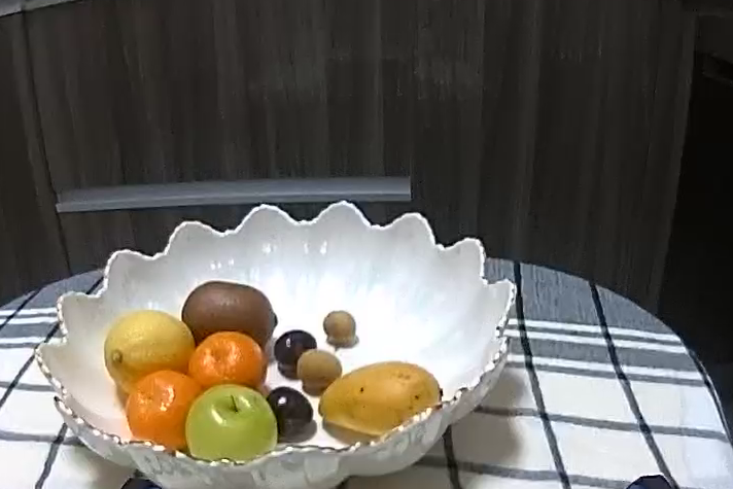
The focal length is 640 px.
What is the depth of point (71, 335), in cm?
36.3
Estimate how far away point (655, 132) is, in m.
0.86
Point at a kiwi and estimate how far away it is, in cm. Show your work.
Pixel: (215, 308)
Opposite edges: (182, 309), (275, 317)
Span in pixels = √((275 - 182)² + (317 - 309)²) = 93 px
Actual span ≈ 6.0 cm
Depth = focal length · actual span / span in pixels = 640 · 6.0 / 93 = 41.3 cm
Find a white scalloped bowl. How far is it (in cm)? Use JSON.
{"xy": [421, 303], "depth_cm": 44.2}
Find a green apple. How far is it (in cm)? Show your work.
Pixel: (232, 424)
Opposite edges: (185, 423), (276, 423)
Span in pixels = 276 - 185 = 91 px
Actual span ≈ 4.6 cm
Depth = focal length · actual span / span in pixels = 640 · 4.6 / 91 = 32.4 cm
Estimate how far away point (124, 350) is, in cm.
34.1
